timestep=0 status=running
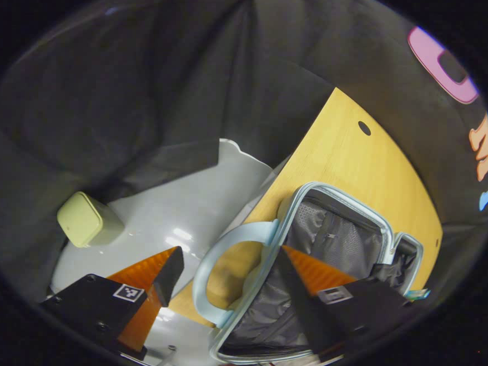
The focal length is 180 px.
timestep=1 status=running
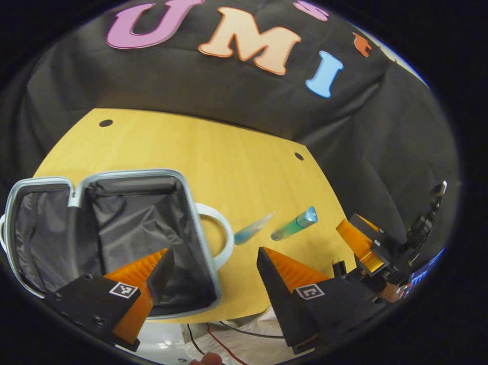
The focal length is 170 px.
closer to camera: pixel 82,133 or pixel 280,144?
pixel 82,133
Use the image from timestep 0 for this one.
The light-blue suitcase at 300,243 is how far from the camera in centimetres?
22.8
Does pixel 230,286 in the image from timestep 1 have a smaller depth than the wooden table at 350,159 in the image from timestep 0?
Yep.
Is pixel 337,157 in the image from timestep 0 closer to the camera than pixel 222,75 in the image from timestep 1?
Yep.
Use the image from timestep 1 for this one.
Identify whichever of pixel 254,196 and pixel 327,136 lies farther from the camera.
pixel 327,136
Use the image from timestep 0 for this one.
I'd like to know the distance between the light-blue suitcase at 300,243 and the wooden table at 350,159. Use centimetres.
28.0
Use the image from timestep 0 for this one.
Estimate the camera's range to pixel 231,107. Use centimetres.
82.4
